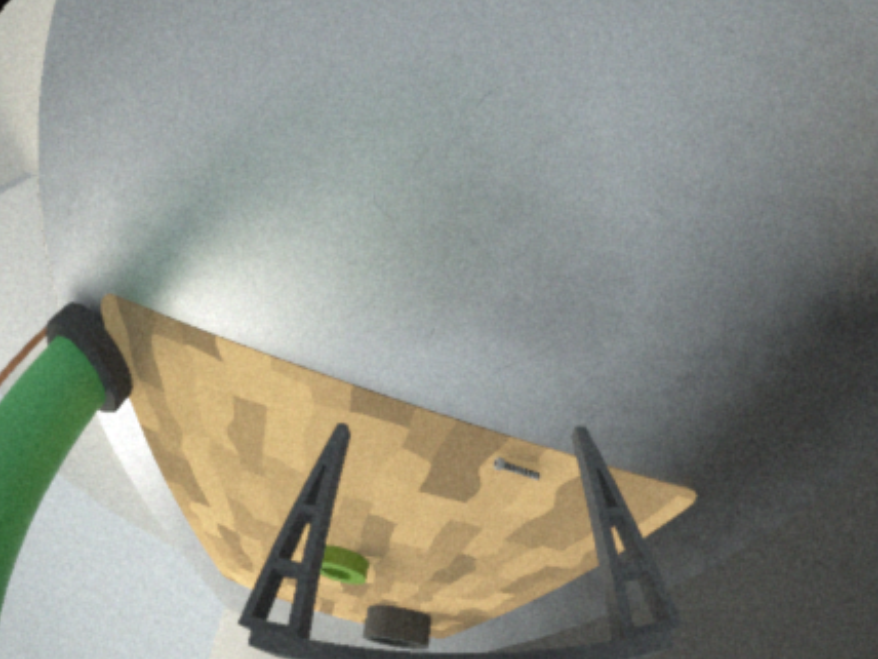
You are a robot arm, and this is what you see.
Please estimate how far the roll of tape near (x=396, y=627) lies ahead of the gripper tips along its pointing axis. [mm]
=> 9
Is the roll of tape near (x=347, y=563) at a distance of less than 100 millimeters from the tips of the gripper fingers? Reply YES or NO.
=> NO.
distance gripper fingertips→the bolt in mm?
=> 73
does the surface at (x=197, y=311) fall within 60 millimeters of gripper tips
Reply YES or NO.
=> NO.
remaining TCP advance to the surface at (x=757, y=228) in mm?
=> 27
